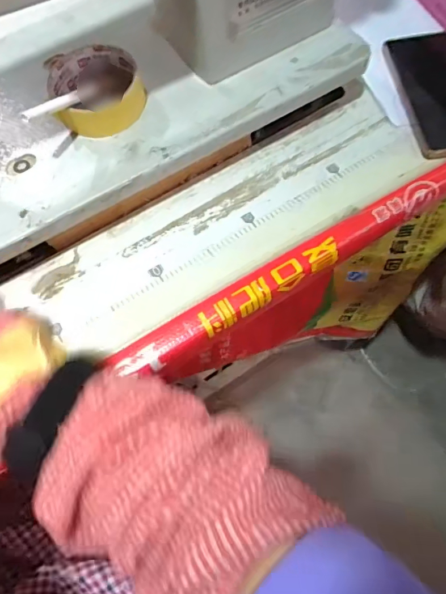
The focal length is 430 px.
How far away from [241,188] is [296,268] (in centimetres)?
10.2

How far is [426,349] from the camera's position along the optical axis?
1147 mm

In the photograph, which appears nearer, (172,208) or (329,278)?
(172,208)

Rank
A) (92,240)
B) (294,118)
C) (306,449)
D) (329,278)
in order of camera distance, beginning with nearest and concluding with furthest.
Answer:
1. (92,240)
2. (294,118)
3. (329,278)
4. (306,449)

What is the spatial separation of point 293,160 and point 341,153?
1.93 inches

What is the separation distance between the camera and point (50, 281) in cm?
39.3

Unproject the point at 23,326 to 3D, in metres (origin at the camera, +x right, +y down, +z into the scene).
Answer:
(-0.104, 0.016, 0.225)

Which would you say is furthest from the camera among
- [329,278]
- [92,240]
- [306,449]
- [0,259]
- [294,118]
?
[306,449]

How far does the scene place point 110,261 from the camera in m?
0.398

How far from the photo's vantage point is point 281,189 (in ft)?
1.376

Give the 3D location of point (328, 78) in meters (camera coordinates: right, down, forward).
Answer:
(0.098, -0.203, 0.399)

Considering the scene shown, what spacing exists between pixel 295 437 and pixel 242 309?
81.4 cm

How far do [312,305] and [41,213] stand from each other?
0.458 metres

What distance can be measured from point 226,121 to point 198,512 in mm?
318

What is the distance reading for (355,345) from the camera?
3.873ft

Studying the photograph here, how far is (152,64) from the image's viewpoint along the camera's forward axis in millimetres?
437

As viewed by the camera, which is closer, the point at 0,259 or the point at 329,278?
the point at 0,259

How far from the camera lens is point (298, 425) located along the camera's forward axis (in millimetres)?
1093

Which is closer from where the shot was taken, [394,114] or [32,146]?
[32,146]

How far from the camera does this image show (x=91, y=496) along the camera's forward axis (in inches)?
8.10

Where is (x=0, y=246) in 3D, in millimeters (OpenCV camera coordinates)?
(-180, -41, 349)

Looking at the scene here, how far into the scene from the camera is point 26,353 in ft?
0.736

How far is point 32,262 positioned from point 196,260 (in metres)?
0.152
